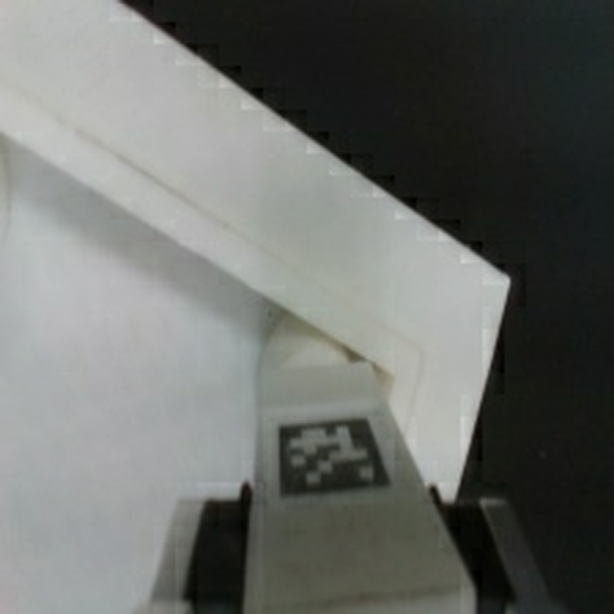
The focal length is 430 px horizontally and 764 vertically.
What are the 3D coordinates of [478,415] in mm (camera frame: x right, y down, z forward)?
(63, 24, 165)

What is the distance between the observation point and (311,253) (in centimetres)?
12.2

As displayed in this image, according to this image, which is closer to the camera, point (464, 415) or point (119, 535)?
point (464, 415)

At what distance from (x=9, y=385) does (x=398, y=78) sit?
14.0cm

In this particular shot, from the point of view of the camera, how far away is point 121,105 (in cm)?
11.0

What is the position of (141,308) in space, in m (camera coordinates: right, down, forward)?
(-0.056, 0.001, 0.143)

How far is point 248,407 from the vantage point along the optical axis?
0.152 m

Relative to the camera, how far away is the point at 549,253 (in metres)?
0.160

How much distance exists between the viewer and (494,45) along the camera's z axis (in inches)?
5.81

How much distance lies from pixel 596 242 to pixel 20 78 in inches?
7.37

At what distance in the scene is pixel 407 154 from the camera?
0.149m

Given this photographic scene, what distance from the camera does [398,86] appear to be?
145mm

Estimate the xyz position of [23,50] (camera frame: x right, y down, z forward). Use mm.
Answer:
(-71, -35, 106)

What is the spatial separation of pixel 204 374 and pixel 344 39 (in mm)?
78

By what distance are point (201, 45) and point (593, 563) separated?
0.628 feet

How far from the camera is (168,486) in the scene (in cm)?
15.3

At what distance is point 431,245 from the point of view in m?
0.126

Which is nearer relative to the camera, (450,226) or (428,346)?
(428,346)

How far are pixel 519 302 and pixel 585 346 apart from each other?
0.100 ft

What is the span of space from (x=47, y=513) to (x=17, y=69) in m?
0.086

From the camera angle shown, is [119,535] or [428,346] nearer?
[428,346]
